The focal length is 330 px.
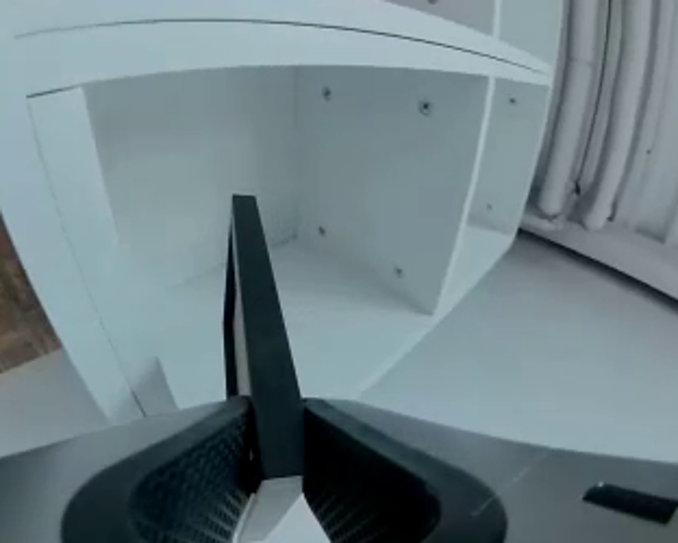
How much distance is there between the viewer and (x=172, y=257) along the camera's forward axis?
1.227 feet

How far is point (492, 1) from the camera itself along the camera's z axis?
0.22 meters

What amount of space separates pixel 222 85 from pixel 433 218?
278 millimetres

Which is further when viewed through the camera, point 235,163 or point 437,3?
point 235,163

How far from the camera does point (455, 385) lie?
0.74 meters

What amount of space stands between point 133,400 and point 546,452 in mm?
161

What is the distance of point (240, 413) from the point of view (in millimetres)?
96

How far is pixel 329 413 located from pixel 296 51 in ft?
0.43

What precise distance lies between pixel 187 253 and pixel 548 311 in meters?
1.07

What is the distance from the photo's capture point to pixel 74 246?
86 millimetres

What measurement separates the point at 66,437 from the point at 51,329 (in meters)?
0.20

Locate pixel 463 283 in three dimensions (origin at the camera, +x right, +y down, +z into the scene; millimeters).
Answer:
(180, 18, 476)

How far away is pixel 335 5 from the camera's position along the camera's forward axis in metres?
0.11

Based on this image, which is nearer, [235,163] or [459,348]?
[235,163]

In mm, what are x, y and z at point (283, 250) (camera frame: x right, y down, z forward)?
(-83, -31, 492)

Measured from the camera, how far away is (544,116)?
487 millimetres

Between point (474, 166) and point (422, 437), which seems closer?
point (422, 437)

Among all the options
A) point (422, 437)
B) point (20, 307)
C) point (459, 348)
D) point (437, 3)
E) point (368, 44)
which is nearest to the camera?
point (422, 437)

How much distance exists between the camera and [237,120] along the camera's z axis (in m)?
0.36

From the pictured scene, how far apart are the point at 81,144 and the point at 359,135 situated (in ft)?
1.09

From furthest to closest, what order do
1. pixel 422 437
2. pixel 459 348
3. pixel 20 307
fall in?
pixel 459 348, pixel 20 307, pixel 422 437

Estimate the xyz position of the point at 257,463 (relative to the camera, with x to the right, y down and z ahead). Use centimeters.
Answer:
(-2.4, 6.3, 9.7)

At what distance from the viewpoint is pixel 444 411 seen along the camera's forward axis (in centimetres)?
68.6
